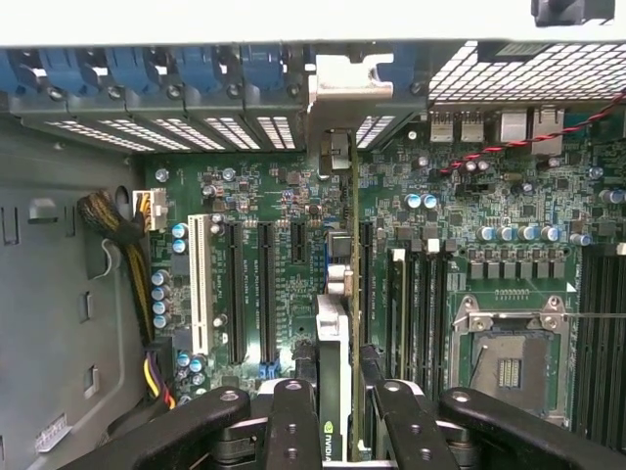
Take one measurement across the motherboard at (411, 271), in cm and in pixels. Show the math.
Actual span ≈ 27.5 cm
Opposite edges: (152, 270), (583, 272)
Span in the image = √((583 - 152)² + (272 - 270)²) = 431 px
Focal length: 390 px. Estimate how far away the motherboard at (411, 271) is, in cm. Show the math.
Depth = focal length × actual span / span in the image = 390 × 27.5 / 431 = 24.9 cm
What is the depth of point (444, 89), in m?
0.181
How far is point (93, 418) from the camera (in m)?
0.192
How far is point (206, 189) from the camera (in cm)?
22.9
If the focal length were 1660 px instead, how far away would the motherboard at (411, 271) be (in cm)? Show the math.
Depth = focal length × actual span / span in the image = 1660 × 27.5 / 431 = 105.9 cm
